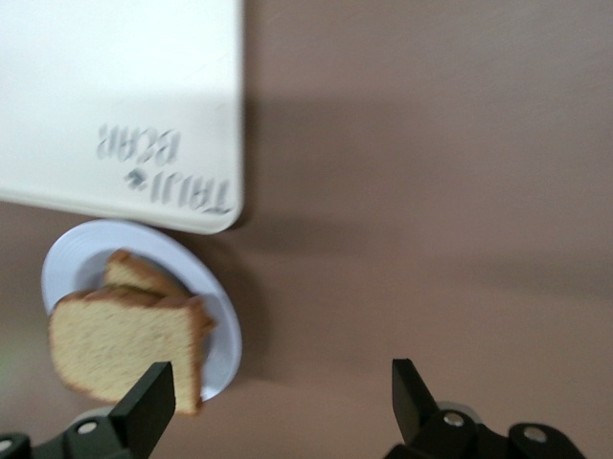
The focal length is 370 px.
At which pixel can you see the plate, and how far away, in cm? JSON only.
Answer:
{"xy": [215, 315], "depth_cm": 34.3}

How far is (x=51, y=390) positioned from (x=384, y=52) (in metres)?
0.593

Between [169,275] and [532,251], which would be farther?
[169,275]

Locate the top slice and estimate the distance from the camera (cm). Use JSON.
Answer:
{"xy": [119, 349], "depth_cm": 33.7}

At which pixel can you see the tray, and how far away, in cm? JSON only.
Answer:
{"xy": [115, 104], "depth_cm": 32.0}

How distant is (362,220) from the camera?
306 millimetres

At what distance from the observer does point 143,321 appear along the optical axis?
0.319 metres

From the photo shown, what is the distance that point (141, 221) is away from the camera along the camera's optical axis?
36.0cm

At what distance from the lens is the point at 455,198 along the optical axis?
0.924ft

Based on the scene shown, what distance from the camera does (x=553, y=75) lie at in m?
0.239

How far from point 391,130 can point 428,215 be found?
73mm

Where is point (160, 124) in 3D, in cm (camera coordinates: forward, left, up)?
(31.5, 12.7, 9.1)

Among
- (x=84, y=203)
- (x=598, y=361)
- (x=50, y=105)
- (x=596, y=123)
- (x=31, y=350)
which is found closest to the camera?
(x=596, y=123)

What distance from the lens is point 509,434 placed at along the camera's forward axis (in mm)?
99

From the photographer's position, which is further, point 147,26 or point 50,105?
point 50,105

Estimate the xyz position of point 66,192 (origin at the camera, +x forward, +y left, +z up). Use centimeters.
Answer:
(36.9, 24.3, 3.9)

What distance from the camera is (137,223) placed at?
1.194ft

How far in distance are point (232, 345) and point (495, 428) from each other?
26.3 cm

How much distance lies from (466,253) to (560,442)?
8.48 inches

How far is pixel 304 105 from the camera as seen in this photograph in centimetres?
28.4
